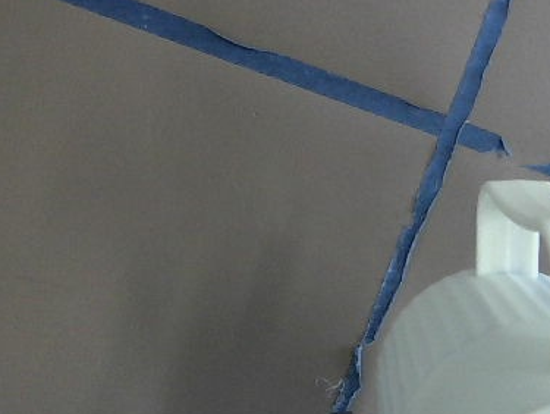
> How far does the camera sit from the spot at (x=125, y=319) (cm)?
Approximately 29.7 cm.
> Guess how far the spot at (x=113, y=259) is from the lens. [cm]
That's 29.0 cm.
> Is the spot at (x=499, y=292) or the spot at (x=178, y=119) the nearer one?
The spot at (x=499, y=292) sits closer.
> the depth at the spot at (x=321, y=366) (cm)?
31.2 cm or so.
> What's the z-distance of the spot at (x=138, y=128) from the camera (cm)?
It's 27.7 cm away.
